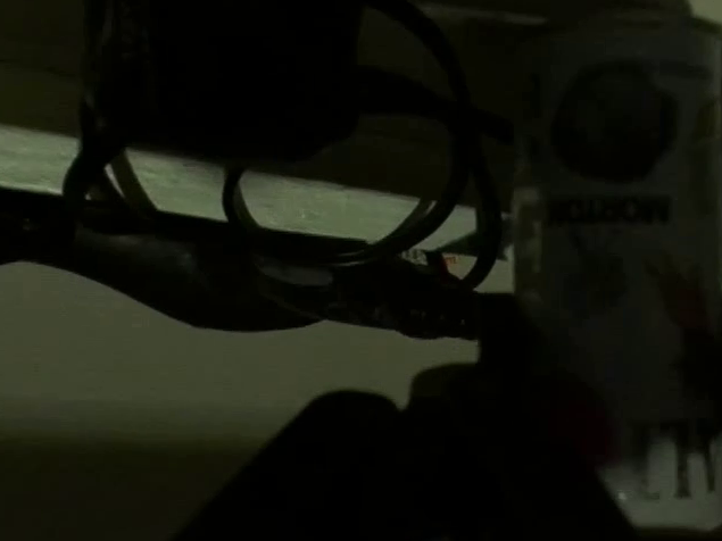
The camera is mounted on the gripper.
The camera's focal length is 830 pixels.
how far apart the cup at (620, 160) and point (662, 414)
Answer in cm.
4.4 cm
Report the point-to-point distance between point (430, 271) and point (284, 283). Answer in cm.
6.3 cm
distance camera point (662, 414)
Answer in cm.
14.0 cm
Can you tell how far point (247, 197) is from the camera? Answer in cm.
29.0 cm
Tell me the distance from the viewpoint to the cup at (620, 160). Answer in cm.
13.9 cm
Find out if point (284, 283) is farther than 62 cm from the camera
No
